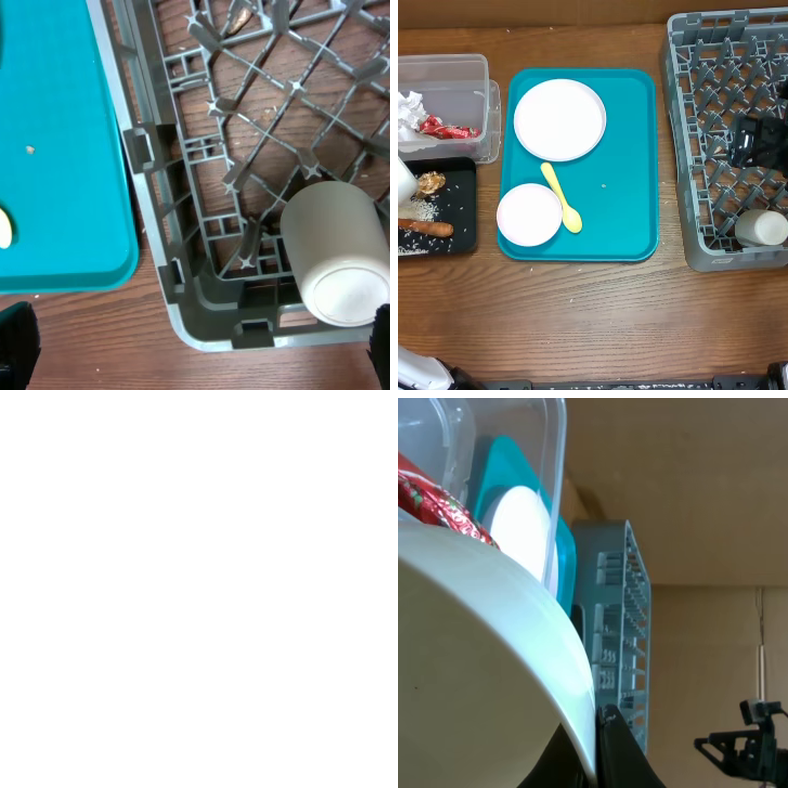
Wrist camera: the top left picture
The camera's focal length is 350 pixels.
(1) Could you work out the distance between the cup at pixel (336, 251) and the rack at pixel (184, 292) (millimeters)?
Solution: Around 114 mm, point to point.
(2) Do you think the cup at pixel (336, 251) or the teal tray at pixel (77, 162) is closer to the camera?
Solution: The cup is closer.
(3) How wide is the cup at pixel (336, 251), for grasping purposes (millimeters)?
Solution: roughly 62 mm
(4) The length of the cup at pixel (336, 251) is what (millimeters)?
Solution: 101 mm.
